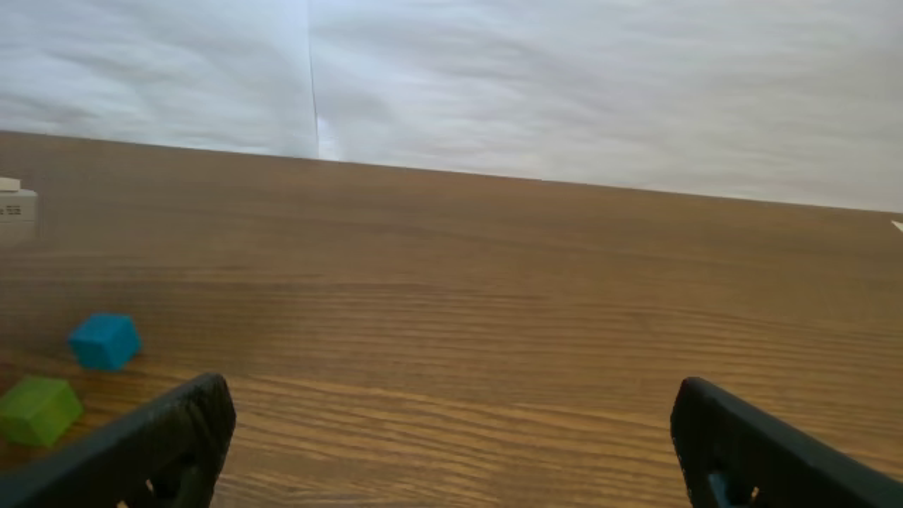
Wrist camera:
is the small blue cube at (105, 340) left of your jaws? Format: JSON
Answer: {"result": true}
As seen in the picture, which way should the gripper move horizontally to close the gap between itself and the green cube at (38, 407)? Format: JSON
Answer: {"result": "left"}
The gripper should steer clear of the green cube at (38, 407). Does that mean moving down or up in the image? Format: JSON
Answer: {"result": "up"}
